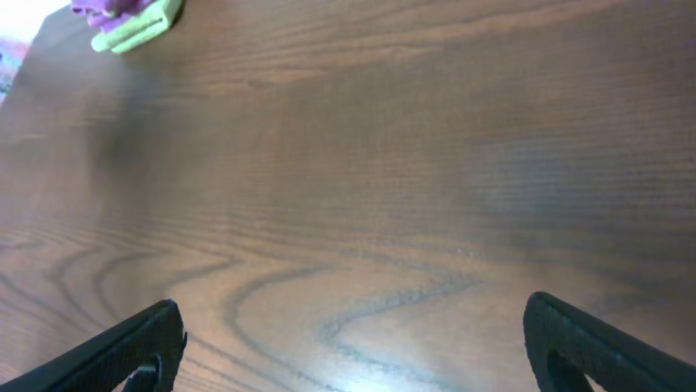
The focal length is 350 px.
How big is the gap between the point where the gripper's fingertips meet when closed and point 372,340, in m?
0.15

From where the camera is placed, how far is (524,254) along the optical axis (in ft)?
0.67

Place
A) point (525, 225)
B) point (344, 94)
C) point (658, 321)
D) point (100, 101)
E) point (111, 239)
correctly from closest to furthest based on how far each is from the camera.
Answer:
point (658, 321) < point (525, 225) < point (344, 94) < point (111, 239) < point (100, 101)

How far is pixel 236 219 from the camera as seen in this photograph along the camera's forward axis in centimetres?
32.2

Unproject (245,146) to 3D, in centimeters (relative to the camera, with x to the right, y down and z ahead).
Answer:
(-9.8, -4.7, 34.8)

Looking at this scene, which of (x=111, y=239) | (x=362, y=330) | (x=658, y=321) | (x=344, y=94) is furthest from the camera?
(x=111, y=239)

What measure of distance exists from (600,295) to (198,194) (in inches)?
13.27

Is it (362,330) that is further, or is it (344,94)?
(344,94)

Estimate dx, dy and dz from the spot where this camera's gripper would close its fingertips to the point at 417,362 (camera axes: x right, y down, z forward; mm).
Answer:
(44, 67, 119)

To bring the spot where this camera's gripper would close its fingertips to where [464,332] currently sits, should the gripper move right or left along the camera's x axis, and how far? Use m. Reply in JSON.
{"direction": "right", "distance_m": 0.071}

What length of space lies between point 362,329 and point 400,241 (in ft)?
0.21

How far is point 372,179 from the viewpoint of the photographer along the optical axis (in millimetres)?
270

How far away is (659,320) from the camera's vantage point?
169mm

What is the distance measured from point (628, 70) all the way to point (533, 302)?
0.20m

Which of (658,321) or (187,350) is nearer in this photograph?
(658,321)

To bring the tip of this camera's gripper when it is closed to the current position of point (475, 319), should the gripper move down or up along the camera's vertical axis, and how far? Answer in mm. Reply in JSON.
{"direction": "down", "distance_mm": 38}

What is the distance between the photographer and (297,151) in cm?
31.4

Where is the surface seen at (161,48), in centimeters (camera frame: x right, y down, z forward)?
(-26.2, -20.8, 50.0)

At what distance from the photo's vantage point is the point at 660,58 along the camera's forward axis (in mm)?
205

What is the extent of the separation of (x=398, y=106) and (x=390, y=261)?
4.83 inches

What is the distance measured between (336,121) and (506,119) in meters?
0.14

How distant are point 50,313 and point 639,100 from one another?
1.944 ft

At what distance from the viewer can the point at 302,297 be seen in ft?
0.87

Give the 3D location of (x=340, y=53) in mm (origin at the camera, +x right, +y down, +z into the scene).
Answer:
(-4, -131, 329)

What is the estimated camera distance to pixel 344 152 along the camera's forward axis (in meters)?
0.29

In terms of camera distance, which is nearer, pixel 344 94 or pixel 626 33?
pixel 626 33

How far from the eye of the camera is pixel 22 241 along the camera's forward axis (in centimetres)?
50.5
